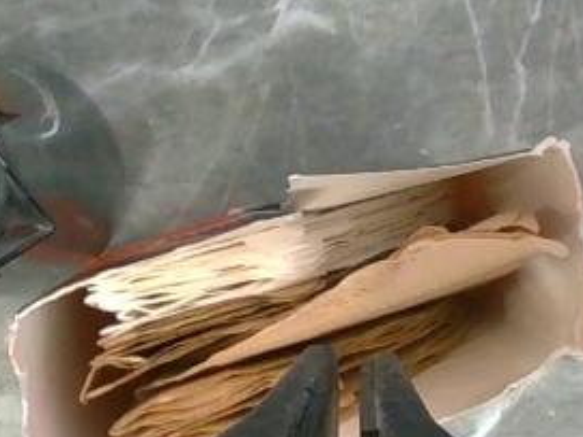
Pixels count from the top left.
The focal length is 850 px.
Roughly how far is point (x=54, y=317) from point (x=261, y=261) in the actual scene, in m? Best guess: 0.050 m.
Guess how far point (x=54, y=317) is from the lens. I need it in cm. Looks like 20.2 cm.
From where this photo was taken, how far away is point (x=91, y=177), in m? 0.322 m, roughly.
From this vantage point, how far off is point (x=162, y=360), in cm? Estimated at 21.1 cm.
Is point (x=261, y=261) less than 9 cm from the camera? nope
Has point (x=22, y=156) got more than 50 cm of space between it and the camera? nope
